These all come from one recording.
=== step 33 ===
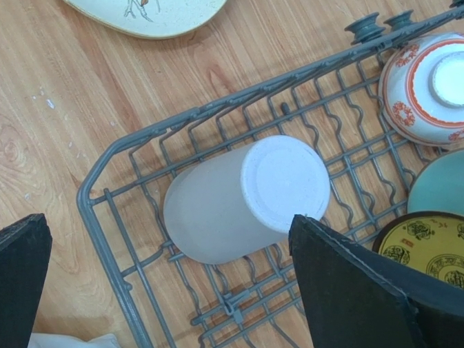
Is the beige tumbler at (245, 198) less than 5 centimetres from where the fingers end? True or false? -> False
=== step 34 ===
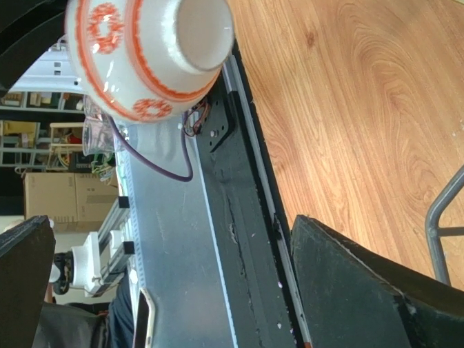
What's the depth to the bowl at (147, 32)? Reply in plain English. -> Approximately 24.0 centimetres.
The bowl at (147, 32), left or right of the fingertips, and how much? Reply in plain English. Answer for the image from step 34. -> About 1.4 centimetres to the left.
